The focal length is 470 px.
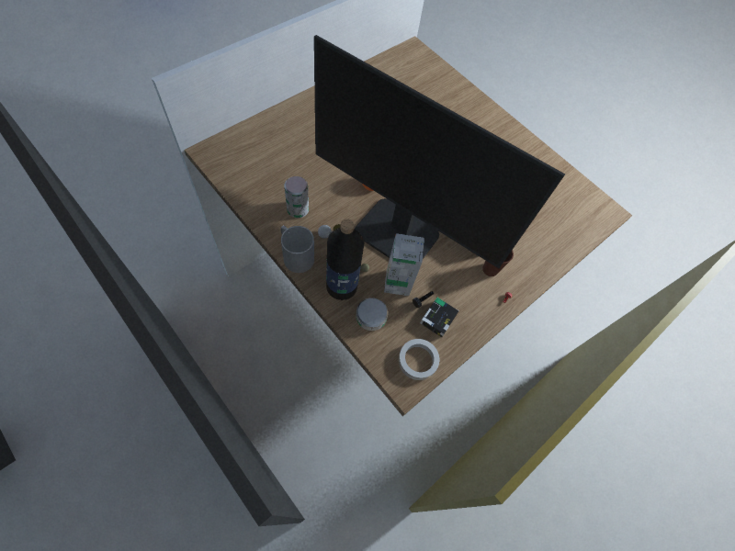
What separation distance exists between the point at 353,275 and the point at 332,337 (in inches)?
40.64

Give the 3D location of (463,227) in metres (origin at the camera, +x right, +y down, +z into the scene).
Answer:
(0.245, -0.123, 1.206)

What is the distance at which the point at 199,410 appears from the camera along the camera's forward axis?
2.129 ft

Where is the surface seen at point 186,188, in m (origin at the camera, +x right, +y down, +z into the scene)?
(-0.952, -0.455, 2.482)

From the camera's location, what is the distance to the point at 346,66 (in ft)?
3.418

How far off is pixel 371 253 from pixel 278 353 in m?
0.935

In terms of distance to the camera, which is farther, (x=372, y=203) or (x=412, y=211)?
(x=372, y=203)

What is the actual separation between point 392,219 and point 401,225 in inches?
1.31

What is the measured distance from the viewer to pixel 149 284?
221.7cm

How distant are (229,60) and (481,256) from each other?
0.914 meters

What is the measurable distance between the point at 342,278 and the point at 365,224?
0.928 feet

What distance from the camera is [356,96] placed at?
1092 millimetres

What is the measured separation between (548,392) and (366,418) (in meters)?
0.770

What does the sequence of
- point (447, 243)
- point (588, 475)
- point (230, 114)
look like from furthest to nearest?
point (588, 475) > point (230, 114) > point (447, 243)

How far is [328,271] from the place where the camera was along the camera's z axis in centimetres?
120.8

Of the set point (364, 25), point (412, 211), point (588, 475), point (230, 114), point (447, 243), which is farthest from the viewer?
point (588, 475)

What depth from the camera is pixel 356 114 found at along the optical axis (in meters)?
1.138

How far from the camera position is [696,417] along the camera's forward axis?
215.1 cm

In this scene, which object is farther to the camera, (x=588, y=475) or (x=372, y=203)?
(x=588, y=475)

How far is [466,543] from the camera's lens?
1837 mm

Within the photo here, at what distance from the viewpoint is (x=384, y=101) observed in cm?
105.0

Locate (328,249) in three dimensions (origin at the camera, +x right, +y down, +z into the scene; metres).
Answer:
(-0.092, -0.062, 1.116)

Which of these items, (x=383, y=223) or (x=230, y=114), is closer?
(x=383, y=223)
